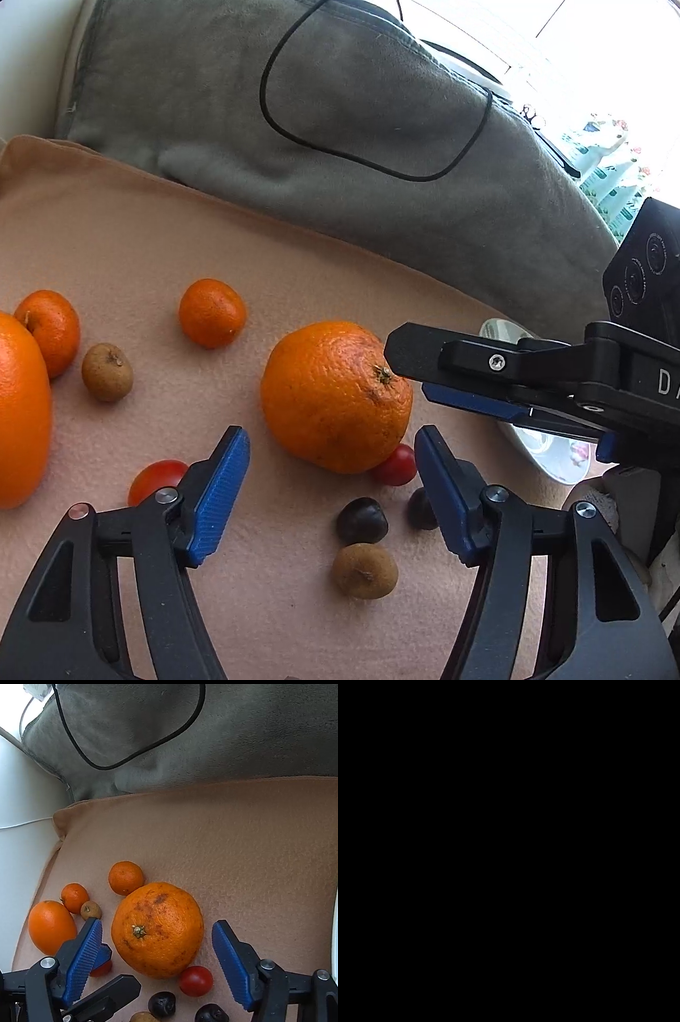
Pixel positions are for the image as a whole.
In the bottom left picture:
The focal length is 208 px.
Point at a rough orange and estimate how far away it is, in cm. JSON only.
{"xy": [157, 929], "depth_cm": 12.6}
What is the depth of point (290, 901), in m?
0.125
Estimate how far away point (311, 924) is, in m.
0.109
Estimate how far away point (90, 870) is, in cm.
28.7
